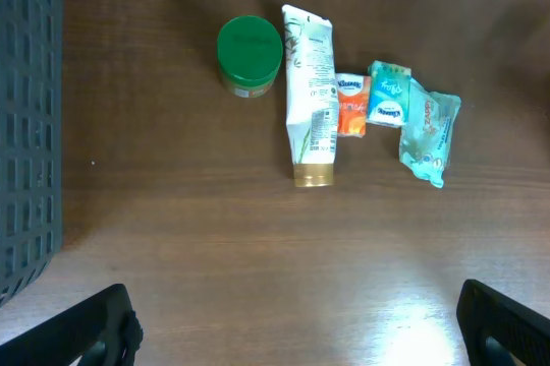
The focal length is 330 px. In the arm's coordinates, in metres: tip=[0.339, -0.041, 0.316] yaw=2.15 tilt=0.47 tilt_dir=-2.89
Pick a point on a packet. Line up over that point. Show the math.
Packet: pixel (426, 132)
Going straight down, the gripper lands at: (254, 208)
Offset right in the image ≈ 0.210 m
Offset up in the image ≈ 0.096 m
Image right, in the arm's axes = (cos(yaw), sin(yaw)) = (cos(2.15), sin(2.15)) = (-0.547, 0.837)
Image up, in the arm's axes = (-sin(yaw), cos(yaw)) = (-0.837, -0.547)
Move = offset right × image right + offset up × image up = 0.210 × (-0.547, 0.837) + 0.096 × (-0.837, -0.547) = (-0.195, 0.123) m
Goal = tip + move = (0.339, -0.041) + (-0.195, 0.123) = (0.144, 0.082) m
Distance to move = √((-0.195)² + 0.123²) = 0.231 m
Lined up before moving (within 0.02 m)? 0.231 ≥ 0.02, so no
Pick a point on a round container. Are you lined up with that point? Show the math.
Round container: pixel (250, 44)
Going straight down, the gripper lands at: (254, 208)
Offset right in the image ≈ -0.010 m
Offset up in the image ≈ 0.170 m
Image right, in the arm's axes = (cos(yaw), sin(yaw)) = (cos(2.15), sin(2.15)) = (-0.547, 0.837)
Image up, in the arm's axes = (-sin(yaw), cos(yaw)) = (-0.837, -0.547)
Move = offset right × image right + offset up × image up = -0.010 × (-0.547, 0.837) + 0.170 × (-0.837, -0.547) = (-0.137, -0.101) m
Goal = tip + move = (0.339, -0.041) + (-0.137, -0.101) = (0.202, -0.142) m
Distance to move = √((-0.137)² + (-0.101)²) = 0.170 m
Lined up (within 0.02 m)? 0.170 ≥ 0.02, so no
